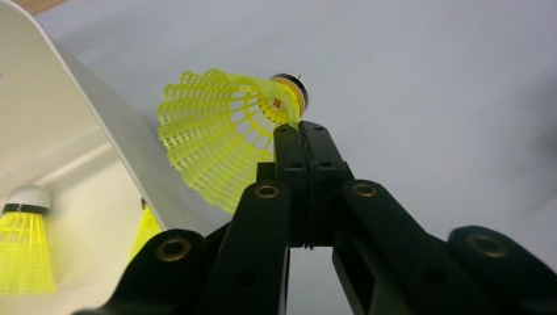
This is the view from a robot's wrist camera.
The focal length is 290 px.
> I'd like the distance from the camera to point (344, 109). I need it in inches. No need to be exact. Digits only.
11
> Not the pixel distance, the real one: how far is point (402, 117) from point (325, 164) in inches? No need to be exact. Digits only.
9
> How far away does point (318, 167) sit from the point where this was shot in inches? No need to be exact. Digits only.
3
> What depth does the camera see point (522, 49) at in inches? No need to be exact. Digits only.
13
